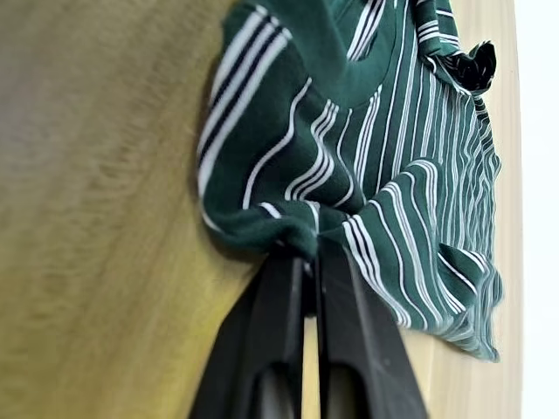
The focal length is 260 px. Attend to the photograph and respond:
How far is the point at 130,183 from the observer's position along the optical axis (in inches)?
3.07

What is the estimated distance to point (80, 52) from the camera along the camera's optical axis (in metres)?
0.069

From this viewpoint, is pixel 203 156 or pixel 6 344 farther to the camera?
pixel 203 156

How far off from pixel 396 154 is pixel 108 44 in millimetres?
162

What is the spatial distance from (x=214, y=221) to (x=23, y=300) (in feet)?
0.174

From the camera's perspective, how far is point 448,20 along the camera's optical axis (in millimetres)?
215

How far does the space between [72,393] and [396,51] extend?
236 mm

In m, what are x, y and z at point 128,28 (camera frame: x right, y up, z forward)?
(-0.044, 0.056, 0.076)

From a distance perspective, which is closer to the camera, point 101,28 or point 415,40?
point 101,28

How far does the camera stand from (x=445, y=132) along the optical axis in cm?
23.5

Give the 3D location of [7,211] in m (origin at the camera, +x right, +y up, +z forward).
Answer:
(-0.066, 0.003, 0.063)

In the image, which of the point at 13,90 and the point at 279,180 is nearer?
the point at 13,90

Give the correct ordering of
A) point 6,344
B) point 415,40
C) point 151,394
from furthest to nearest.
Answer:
point 415,40 → point 151,394 → point 6,344

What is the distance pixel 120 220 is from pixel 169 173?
0.066 ft

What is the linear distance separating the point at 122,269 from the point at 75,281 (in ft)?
0.037

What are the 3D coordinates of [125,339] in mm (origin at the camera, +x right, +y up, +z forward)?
(-47, -35, 79)

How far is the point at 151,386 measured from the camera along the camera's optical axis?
85 mm

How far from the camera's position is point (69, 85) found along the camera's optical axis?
0.067 metres

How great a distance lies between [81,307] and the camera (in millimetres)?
72

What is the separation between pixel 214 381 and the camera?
0.058m

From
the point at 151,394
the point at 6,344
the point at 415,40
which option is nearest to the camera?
the point at 6,344

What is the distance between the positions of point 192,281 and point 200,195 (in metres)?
0.030

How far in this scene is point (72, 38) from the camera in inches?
2.64
